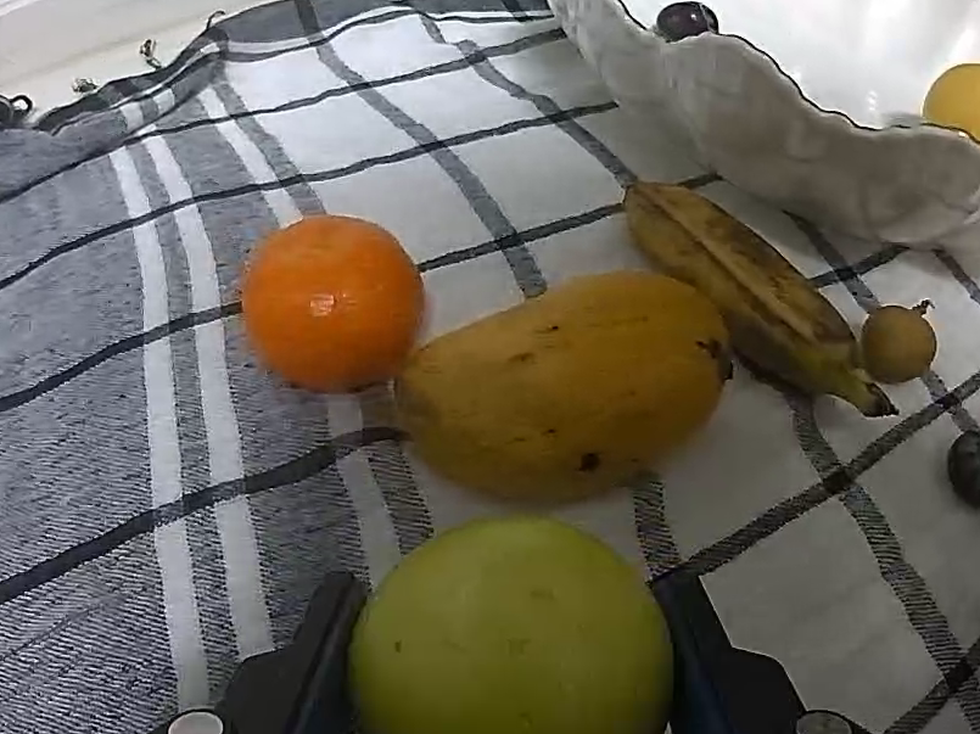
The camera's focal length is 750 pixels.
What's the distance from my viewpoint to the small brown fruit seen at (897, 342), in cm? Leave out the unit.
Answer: 19.1
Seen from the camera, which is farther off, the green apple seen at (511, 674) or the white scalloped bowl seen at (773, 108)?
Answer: white scalloped bowl
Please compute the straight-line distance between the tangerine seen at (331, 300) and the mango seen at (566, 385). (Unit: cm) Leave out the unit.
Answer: 5.9
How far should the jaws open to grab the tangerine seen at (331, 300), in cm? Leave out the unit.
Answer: 4.6
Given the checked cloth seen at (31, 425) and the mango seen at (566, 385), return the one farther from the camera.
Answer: checked cloth
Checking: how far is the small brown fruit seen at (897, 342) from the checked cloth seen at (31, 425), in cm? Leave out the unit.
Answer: 24.4
